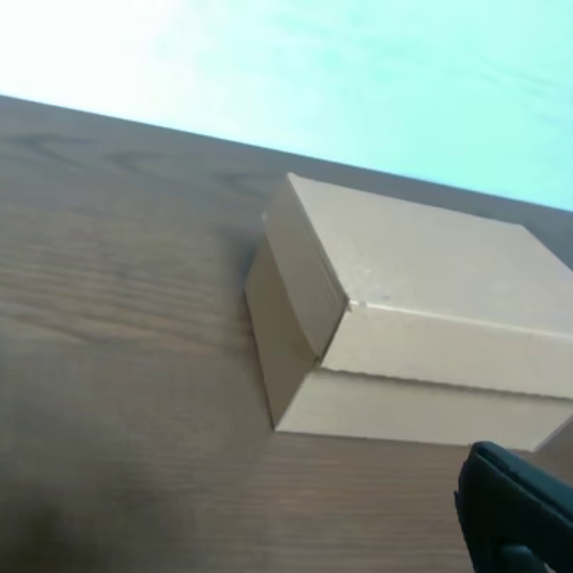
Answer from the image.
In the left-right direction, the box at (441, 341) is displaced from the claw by 11.4 centimetres right.
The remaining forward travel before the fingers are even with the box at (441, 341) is 15.1 centimetres.
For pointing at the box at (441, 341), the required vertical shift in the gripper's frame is down.
